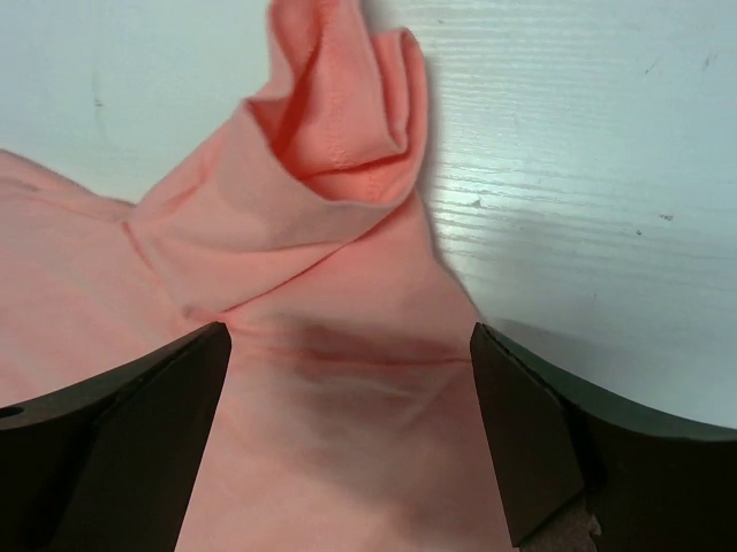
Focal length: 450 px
Compute the distance along the gripper's forward axis from the finger tips to the fabric seen at (285, 235). Use millimeters.
=> That'd be 42 millimeters.
Can you confirm the jaws are lined up with the fabric seen at (285, 235) to within 50 millimeters? True or false?
=> true
